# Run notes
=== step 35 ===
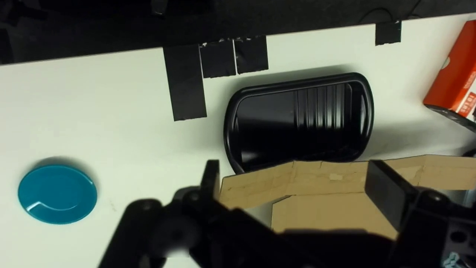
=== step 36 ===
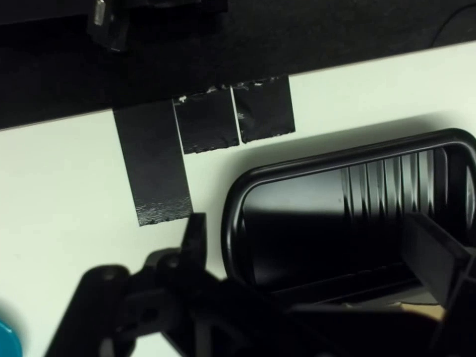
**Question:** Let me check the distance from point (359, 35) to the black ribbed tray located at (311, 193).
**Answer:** 34.7 in

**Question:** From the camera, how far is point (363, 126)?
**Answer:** 13.5 in

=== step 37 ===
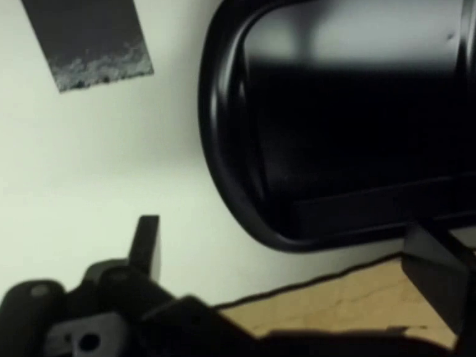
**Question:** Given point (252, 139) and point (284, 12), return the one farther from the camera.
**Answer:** point (252, 139)

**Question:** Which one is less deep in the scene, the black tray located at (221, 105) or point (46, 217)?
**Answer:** the black tray located at (221, 105)

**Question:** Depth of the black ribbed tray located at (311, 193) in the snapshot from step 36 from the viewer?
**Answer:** 13.8 in

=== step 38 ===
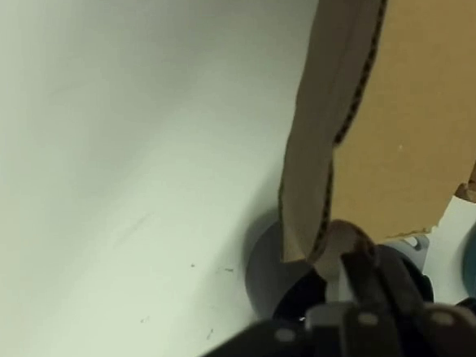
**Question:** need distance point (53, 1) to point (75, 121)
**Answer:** 3.0 in

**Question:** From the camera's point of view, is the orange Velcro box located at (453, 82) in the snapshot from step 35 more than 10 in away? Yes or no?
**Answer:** yes

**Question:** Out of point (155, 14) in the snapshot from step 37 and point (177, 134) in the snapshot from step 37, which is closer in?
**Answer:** point (155, 14) in the snapshot from step 37

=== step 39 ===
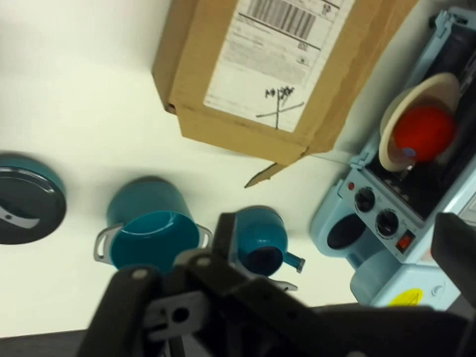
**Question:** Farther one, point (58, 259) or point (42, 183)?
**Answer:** point (58, 259)

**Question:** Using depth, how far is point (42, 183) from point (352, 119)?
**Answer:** 17.2 in

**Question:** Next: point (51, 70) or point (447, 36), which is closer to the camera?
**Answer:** point (51, 70)

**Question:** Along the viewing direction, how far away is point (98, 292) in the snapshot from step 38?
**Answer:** 17.5 in

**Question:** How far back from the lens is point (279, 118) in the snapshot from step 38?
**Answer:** 16.6 in

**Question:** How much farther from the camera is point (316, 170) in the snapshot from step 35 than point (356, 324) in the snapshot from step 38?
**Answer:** 10.2 in

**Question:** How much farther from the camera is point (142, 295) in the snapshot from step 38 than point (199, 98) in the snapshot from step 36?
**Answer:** 5.3 in

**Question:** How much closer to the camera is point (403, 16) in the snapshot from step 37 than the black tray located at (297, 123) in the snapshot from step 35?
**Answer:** 9.7 in

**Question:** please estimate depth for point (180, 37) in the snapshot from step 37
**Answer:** 8.6 in

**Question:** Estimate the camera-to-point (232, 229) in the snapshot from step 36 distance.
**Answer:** 12.5 in

